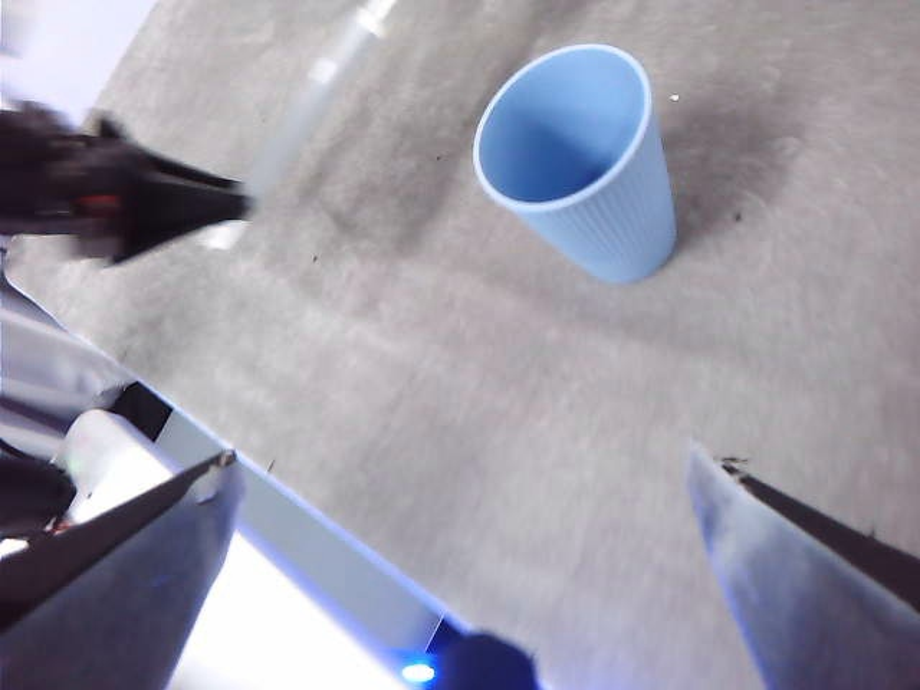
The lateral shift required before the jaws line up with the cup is 52 millimetres to the right.
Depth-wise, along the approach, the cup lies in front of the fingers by 246 millimetres.
